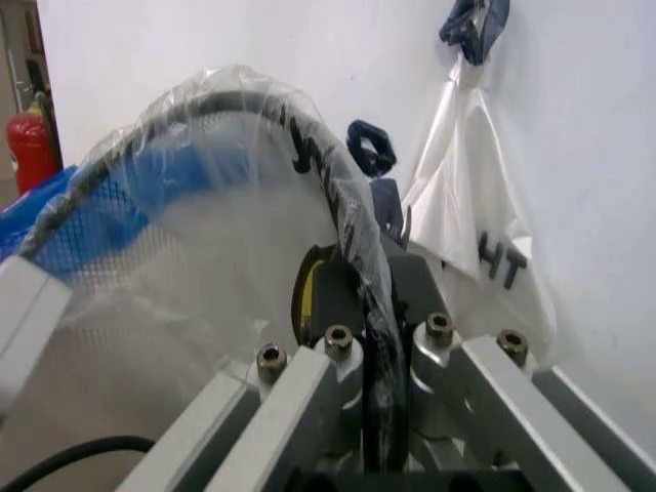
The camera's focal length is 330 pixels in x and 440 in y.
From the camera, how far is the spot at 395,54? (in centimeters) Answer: 36.3 centimeters
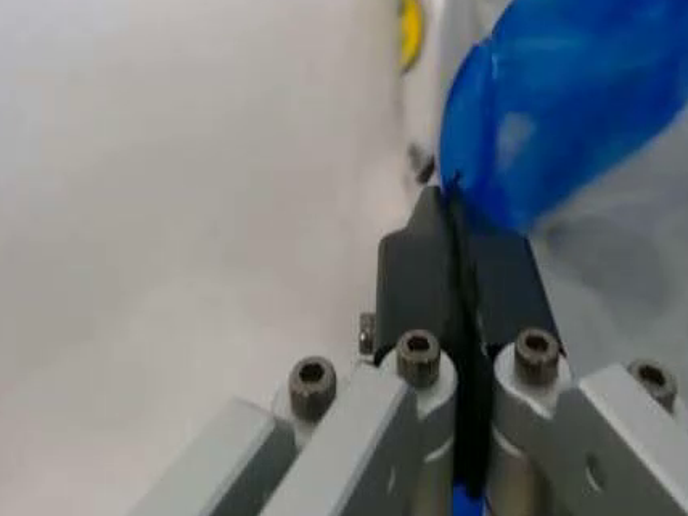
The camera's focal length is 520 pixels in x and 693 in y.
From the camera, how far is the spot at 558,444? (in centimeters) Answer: 8.1 centimeters
